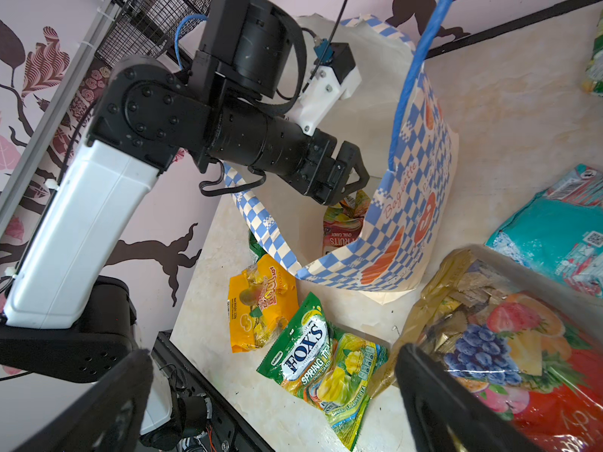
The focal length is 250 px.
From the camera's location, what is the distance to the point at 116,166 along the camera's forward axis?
0.614 ft

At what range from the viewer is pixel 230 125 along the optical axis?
0.220 m

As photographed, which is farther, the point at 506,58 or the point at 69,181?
the point at 506,58

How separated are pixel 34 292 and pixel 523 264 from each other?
0.493 m

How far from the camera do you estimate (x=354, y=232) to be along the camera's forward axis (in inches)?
16.74

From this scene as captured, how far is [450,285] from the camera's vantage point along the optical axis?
0.328m

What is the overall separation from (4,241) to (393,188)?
736mm

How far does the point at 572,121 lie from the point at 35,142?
0.894 metres

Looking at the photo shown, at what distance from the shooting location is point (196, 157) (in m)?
0.231

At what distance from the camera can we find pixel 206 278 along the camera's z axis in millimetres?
692

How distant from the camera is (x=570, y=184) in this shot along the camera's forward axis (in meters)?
0.325

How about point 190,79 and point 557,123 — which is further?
point 557,123

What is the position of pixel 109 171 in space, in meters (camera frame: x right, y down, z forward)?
(-0.155, -0.041, 0.187)

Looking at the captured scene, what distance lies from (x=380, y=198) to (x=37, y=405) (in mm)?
860

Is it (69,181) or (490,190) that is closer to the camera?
(69,181)

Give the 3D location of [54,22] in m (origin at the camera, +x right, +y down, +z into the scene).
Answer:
(-0.528, -0.407, 0.472)

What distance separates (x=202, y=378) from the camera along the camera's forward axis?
571 mm
